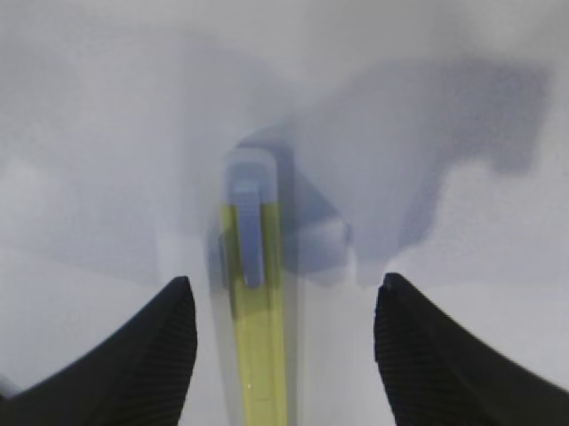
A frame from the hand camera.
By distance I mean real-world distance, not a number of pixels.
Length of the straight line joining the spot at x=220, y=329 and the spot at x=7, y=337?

2.7 inches.

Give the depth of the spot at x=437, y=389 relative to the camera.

3.1 inches.

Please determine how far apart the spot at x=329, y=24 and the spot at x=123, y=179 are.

2.7 inches.

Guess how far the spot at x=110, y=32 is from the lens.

4.1 inches.

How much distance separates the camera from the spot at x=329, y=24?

4.0 inches.

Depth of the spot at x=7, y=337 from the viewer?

5.6 inches.

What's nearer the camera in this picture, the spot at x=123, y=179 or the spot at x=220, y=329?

The spot at x=123, y=179.

